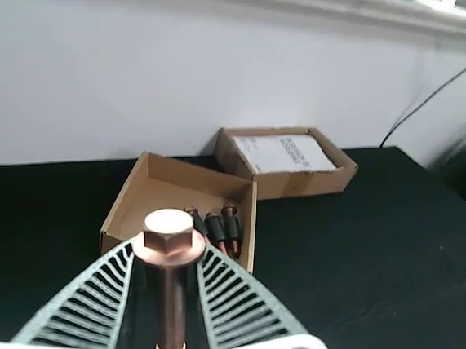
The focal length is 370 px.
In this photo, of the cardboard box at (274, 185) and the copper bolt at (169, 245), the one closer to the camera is the copper bolt.
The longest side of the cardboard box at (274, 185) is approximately 0.210 meters.
